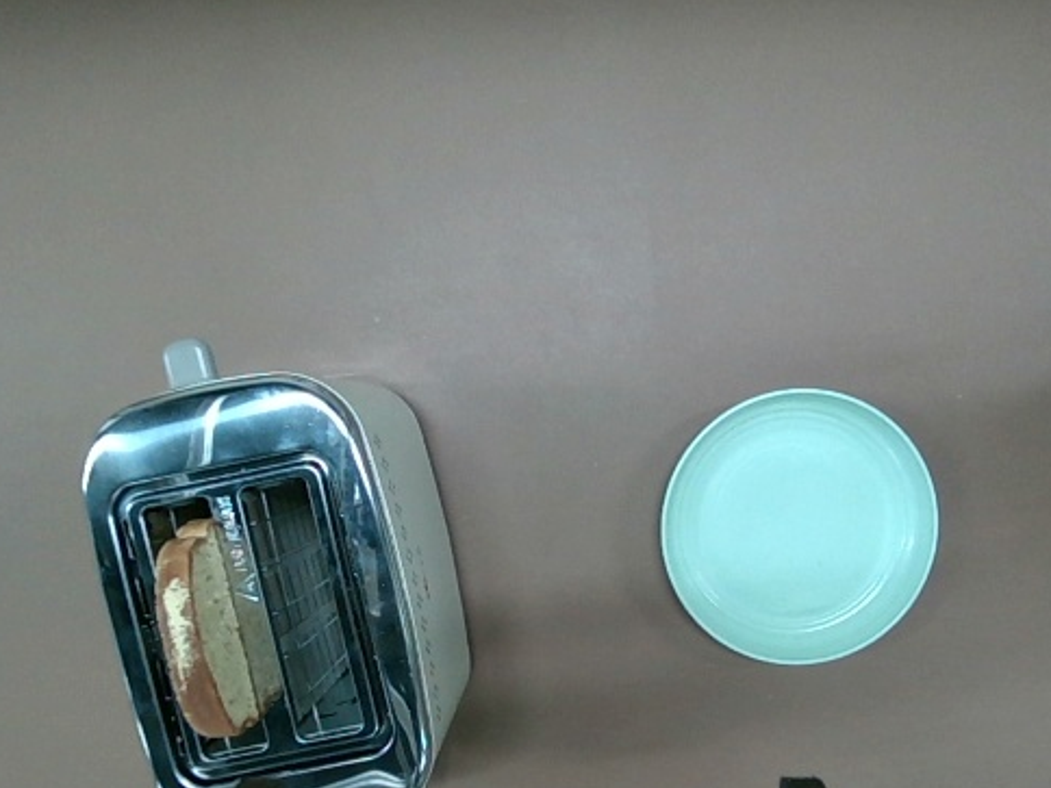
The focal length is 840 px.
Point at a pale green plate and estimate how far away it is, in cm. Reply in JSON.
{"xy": [800, 511], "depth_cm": 61.2}
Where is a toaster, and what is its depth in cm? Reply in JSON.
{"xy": [311, 474], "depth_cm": 43.0}
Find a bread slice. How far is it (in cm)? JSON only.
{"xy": [220, 647], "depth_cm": 40.5}
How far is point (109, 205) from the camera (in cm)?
59.2
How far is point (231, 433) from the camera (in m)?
0.425
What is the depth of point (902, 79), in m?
0.591
